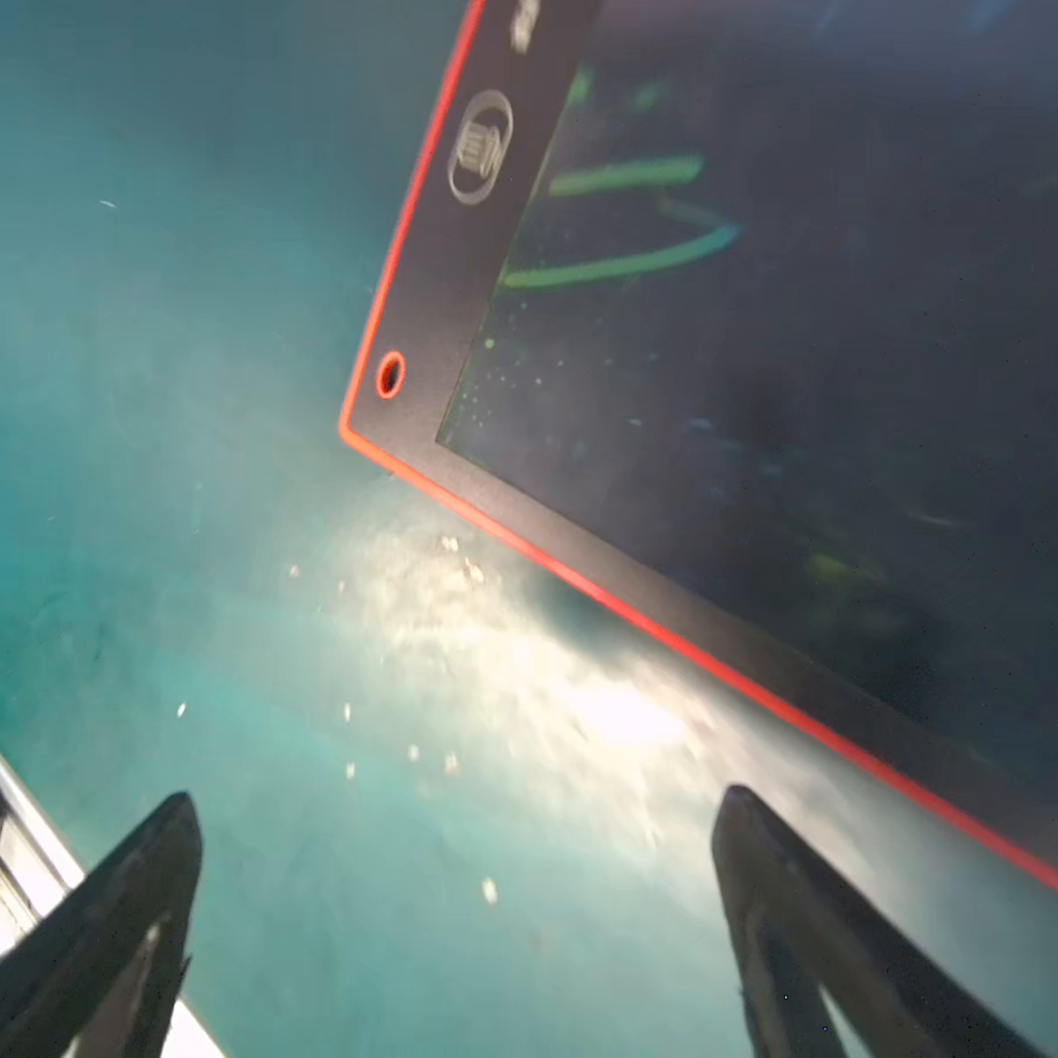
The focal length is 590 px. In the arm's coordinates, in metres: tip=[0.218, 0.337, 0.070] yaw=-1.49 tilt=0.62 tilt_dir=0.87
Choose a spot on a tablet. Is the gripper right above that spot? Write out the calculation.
Tablet: at (827, 328)
Going straight down, the gripper lands at: (570, 715)
Offset right in the image ≈ 0.051 m
Offset up in the image ≈ 0.081 m
Image right, in the arm's axes = (cos(yaw), sin(yaw)) = (cos(-1.49), sin(-1.49)) = (0.081, -0.997)
Image up, in the arm's axes = (-sin(yaw), cos(yaw)) = (0.997, 0.081)
Move = offset right * image right + offset up * image up = 0.051 * (0.081, -0.997) + 0.081 * (0.997, 0.081) = (0.085, -0.044) m
New position = tip + move = (0.218, 0.337) + (0.085, -0.044) = (0.303, 0.293) m
Length of the move = sqrt(0.085^2 + (-0.044)^2) = 0.096 m
Lined up (within 0.02 m)? 0.096 >= 0.02, so no
